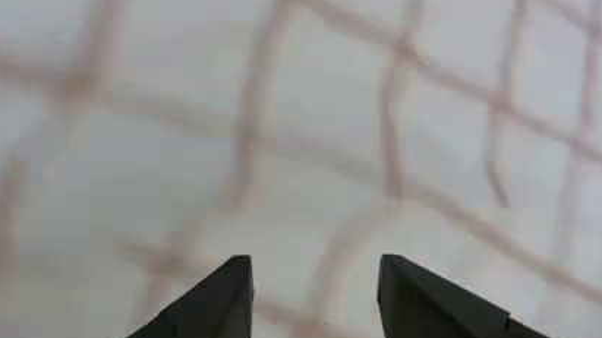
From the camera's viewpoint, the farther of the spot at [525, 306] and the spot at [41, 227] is the spot at [525, 306].
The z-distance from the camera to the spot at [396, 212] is 0.20 metres.
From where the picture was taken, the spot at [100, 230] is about 0.15 metres away.
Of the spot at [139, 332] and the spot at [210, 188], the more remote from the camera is the spot at [210, 188].
